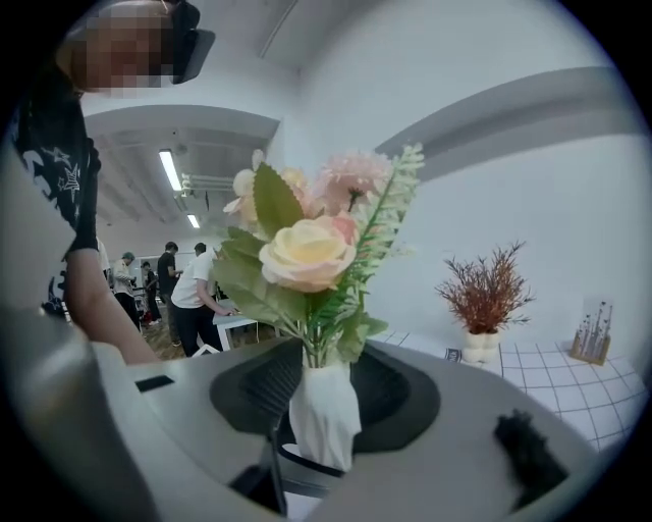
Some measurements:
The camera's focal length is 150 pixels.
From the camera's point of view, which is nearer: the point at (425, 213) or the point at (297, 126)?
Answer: The point at (425, 213) is closer.
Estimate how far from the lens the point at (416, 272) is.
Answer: Around 58.0 cm.
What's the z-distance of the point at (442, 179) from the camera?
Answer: Close to 45.2 cm.
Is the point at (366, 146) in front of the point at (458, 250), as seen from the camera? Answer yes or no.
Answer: No.
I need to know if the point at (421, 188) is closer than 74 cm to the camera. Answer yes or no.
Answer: Yes.
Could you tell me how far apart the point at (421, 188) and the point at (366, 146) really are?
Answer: Around 28.1 cm, point to point.
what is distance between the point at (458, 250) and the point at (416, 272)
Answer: It's about 18.9 cm.
